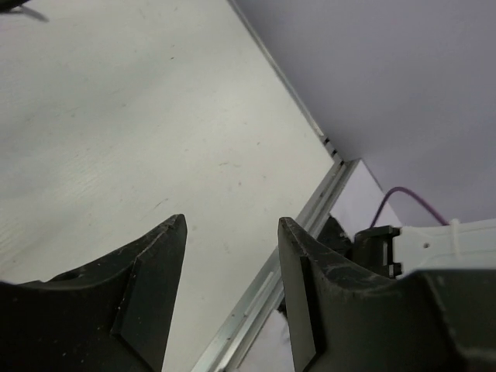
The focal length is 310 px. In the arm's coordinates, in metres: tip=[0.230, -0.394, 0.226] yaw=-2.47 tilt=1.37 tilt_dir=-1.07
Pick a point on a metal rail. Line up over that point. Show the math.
Metal rail: pixel (263, 287)
Spot straight below the gripper: (106, 272)
Offset right in the picture ≈ 0.206 m
Offset up in the picture ≈ 0.001 m
Picture right, in the arm's axes = (cos(yaw), sin(yaw)) = (cos(-2.47), sin(-2.47)) = (-0.783, -0.622)
Picture up, in the arm's axes = (-sin(yaw), cos(yaw)) = (0.622, -0.783)
Move = offset right * picture right + offset up * picture up = 0.206 * (-0.783, -0.622) + 0.001 * (0.622, -0.783) = (-0.161, -0.129) m
New position = tip + move = (0.230, -0.394) + (-0.161, -0.129) = (0.069, -0.523) m
Distance to move = sqrt((-0.161)^2 + (-0.129)^2) = 0.206 m
Already lined up (within 0.02 m)? 0.206 >= 0.02, so no
